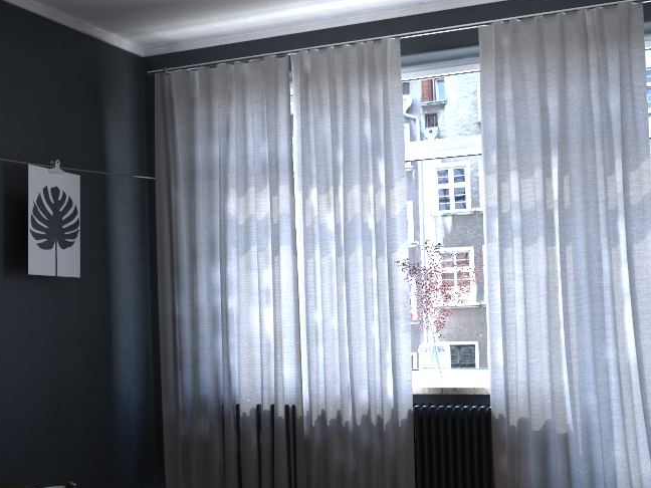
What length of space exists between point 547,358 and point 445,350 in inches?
24.7

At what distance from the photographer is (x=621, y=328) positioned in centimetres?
432

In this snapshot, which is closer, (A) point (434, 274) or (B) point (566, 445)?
(B) point (566, 445)

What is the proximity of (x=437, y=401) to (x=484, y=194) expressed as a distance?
46.8 inches

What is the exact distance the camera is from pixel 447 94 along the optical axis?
5224 millimetres

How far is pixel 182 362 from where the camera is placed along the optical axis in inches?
215

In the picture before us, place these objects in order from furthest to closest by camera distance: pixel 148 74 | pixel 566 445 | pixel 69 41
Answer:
pixel 148 74 → pixel 69 41 → pixel 566 445

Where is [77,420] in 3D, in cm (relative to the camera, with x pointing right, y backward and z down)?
(-139, -503, 99)

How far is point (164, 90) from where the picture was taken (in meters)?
5.54

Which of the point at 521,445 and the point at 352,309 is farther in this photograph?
the point at 352,309

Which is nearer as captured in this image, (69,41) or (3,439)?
(3,439)

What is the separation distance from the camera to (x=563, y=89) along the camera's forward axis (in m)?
4.53

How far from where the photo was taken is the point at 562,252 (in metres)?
4.49

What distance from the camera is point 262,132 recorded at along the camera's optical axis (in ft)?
17.3

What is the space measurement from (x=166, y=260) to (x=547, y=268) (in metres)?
2.32

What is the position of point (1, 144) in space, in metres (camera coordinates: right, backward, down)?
(-1.65, -4.65, -0.51)

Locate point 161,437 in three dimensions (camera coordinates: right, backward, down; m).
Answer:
(-1.04, -5.66, 1.23)

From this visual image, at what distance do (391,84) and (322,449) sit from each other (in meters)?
2.08

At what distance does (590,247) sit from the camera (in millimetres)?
4433

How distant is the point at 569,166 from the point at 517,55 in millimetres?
641

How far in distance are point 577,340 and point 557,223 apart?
61 cm

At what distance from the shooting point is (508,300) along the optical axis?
4584mm

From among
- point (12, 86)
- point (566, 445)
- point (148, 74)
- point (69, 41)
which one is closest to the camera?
point (566, 445)
